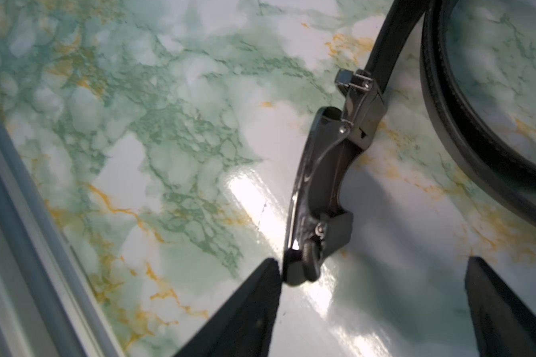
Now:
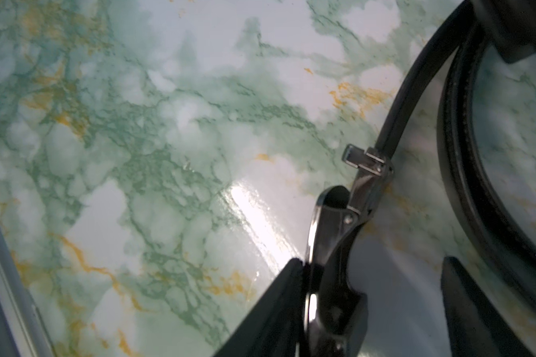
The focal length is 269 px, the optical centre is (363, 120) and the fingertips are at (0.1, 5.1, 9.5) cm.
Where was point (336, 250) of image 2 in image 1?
[331, 160]
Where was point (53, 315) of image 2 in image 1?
[86, 251]
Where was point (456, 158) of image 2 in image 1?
[432, 76]
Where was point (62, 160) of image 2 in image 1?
[85, 118]
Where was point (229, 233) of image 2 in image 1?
[239, 172]
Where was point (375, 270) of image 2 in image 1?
[366, 195]
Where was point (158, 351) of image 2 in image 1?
[180, 275]
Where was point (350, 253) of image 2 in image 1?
[344, 177]
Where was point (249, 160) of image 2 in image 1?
[253, 108]
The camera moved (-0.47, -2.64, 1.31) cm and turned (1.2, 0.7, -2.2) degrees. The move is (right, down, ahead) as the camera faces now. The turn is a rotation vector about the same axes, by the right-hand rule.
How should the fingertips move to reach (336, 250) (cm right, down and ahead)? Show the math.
In image 1: (331, 160)
Lens distortion: small
With the camera's turn undone = (331, 160) rotated by (-1.2, -0.7, 2.2) degrees = (326, 165)
Parallax in y = 165 - 250 = -85 px
Pixels from centre = 165 - 120 = 45 px
Depth = (focal length * move down - pixels from centre * move ahead) / parallax = (269 * (-2.64) - 45 * 1.31) / (-85) = (-710.16 - 58.95) / (-85) = -769.11 / (-85) = 9.0 cm
Right of the camera ≈ -0.9 cm
Down from the camera ≈ 4.1 cm
Offset = (right, down, depth) - fingertips = (-0.9, 4.1, 9.0) - (0.1, 5.1, 9.5) = (-1.0, -1.0, -0.5) cm
Between the fingers? maybe
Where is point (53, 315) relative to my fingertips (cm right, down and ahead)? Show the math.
In image 1: (86, 251)
Lens distortion: small
With the camera's turn undone = (86, 251) rotated by (-1.2, -0.7, 2.2) degrees = (71, 249)
Parallax in y = 249 - 315 = -66 px
Pixels from centre = 249 - 120 = 129 px
Depth = (focal length * move down - pixels from centre * move ahead) / parallax = (269 * (-2.64) - 129 * 1.31) / (-66) = (-710.16 - 168.99) / (-66) = -879.15 / (-66) = 13.3 cm
Right of the camera ≈ -15.4 cm
Down from the camera ≈ 9.0 cm
Offset = (right, down, depth) - fingertips = (-15.4, 9.0, 13.3) - (0.1, 5.1, 9.5) = (-15.5, 3.9, 3.8) cm
Between the fingers? no
